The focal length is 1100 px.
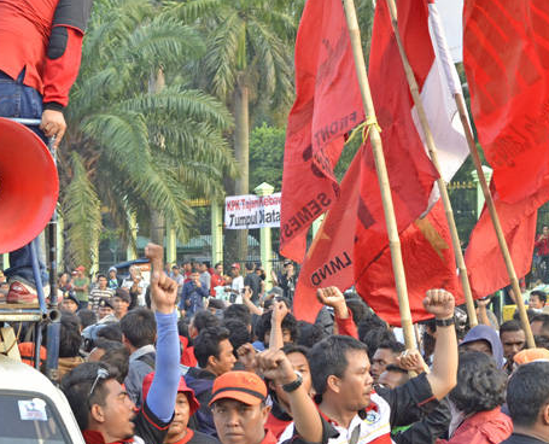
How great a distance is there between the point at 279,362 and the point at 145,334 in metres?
3.84

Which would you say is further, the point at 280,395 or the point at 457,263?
the point at 457,263

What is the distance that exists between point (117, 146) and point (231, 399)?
69.4 feet

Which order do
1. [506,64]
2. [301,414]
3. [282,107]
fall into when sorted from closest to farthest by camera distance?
[301,414] → [506,64] → [282,107]

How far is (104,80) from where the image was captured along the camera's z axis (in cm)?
2531

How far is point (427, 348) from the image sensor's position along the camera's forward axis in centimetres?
780

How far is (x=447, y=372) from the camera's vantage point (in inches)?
173

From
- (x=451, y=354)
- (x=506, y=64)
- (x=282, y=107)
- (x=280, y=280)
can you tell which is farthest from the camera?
(x=282, y=107)

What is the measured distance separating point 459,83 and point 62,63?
2.85 m

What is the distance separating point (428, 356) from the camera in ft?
25.1

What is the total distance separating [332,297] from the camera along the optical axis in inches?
198

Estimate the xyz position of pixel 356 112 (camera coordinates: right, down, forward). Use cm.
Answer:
(50, -67, 675)

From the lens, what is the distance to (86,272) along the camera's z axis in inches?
962

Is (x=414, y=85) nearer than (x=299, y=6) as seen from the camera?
Yes

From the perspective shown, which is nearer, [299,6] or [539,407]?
[539,407]

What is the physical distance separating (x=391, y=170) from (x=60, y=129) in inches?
128

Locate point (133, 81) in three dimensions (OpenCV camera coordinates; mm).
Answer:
(-3355, -3343, 26377)

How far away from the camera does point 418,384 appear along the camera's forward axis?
173 inches

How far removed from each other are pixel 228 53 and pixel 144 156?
16.3 feet

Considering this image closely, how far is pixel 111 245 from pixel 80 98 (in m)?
15.7

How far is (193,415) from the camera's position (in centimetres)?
594

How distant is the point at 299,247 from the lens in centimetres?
780

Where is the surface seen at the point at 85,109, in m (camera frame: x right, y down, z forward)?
(-4.38, -2.61, 25.68)
